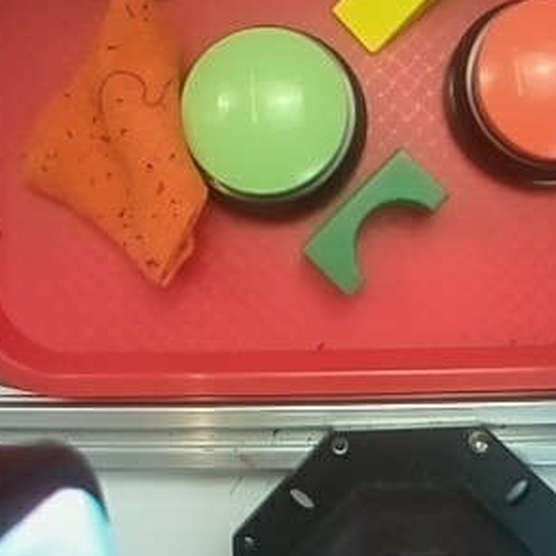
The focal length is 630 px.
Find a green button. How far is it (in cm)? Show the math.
Pixel: (270, 107)
Endpoints: (183, 113), (353, 113)
Apparent span = 353 - 183 = 170 px
True span ≈ 7.0 cm
Depth = focal length · true span / apparent span = 630 · 7.0 / 170 = 25.9 cm
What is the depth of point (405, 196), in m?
0.260
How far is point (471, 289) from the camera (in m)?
0.291
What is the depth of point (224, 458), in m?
0.282
